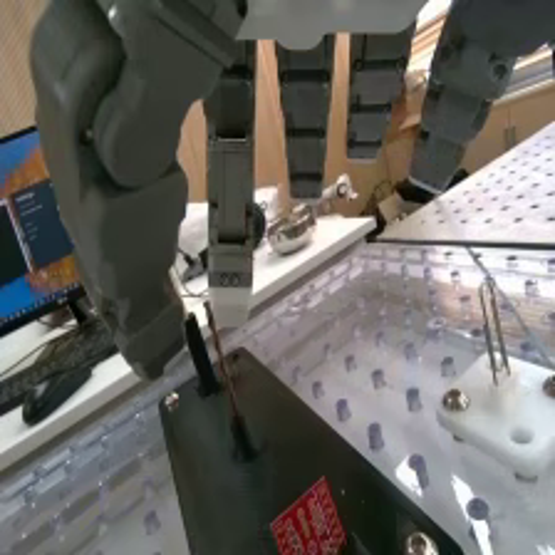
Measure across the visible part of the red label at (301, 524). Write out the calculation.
True size ≈ 1.9 cm
Edges: (274, 534), (335, 513)
Apparent size = √((335 - 274)² + (534 - 513)²) = 65 px
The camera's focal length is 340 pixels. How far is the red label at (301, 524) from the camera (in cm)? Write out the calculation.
Depth = focal length × true size / apparent size = 340 × 1.9 / 65 = 9.9 cm
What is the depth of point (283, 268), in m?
0.686
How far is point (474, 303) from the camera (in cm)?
20.4
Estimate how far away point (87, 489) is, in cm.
20.3
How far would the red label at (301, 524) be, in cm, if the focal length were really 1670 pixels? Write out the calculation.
Depth = focal length × true size / apparent size = 1670 × 1.9 / 65 = 48.8 cm
